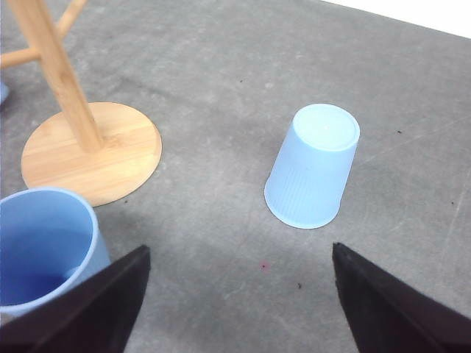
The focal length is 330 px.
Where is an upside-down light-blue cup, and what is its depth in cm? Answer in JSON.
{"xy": [313, 167], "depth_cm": 28.1}
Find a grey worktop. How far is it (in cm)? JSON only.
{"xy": [220, 66], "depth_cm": 49.5}
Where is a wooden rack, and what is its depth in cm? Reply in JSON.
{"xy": [59, 81], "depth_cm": 28.7}
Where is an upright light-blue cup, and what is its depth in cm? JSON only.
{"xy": [44, 246], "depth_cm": 26.4}
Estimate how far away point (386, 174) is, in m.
0.392
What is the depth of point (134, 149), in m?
0.377
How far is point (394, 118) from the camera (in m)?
0.450
